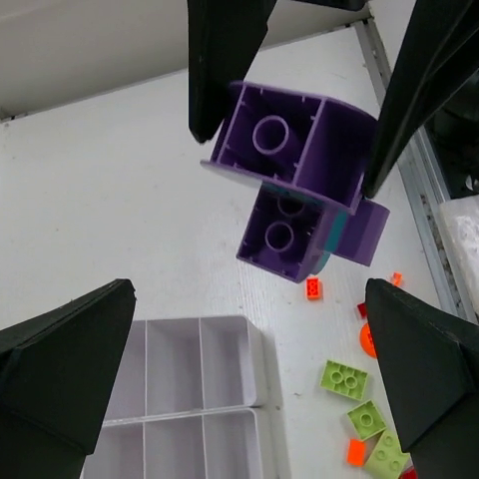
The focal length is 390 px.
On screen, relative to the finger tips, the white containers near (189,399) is lower.
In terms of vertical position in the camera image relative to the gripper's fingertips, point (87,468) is further down.
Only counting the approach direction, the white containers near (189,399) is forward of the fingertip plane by 6.7 cm.
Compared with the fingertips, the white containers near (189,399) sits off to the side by 8.0 cm left.
